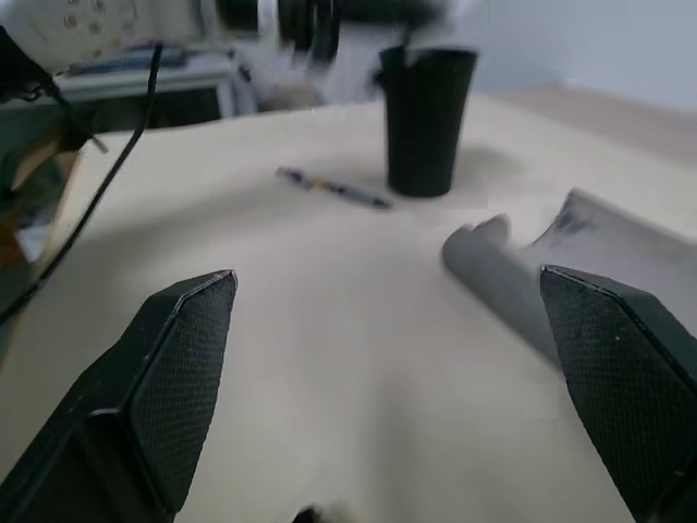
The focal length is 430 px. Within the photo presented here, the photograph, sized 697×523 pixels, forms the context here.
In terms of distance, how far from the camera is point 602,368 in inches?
2.98

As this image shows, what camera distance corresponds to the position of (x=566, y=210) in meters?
0.31

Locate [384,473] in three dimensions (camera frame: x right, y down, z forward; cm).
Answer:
(1.6, 8.4, 16.9)

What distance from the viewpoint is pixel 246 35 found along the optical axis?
0.25 meters

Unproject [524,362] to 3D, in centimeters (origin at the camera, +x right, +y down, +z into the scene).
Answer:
(9.1, 5.1, 21.6)

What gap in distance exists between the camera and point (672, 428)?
2.36 inches

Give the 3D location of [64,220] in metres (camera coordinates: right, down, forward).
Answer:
(-0.241, -0.035, 0.368)

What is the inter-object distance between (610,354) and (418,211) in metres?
0.29

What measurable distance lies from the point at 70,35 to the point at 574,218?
33.5 centimetres

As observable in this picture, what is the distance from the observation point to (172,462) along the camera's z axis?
0.216 ft

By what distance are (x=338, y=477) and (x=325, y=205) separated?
0.807 ft

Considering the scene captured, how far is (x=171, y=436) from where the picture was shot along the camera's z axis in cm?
6.6

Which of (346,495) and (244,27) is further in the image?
(244,27)

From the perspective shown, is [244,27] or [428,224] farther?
[428,224]

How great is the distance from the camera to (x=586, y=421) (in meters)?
0.08

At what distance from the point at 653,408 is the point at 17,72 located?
0.33 m

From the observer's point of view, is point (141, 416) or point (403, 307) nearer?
point (141, 416)

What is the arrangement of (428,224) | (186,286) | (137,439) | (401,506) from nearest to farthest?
(137,439), (186,286), (401,506), (428,224)

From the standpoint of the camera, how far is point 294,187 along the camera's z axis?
1.329 ft

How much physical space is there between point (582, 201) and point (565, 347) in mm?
253

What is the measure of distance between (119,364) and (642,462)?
0.08 metres

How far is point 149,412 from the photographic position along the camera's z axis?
0.197 feet

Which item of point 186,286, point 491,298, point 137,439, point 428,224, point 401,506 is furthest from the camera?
point 428,224
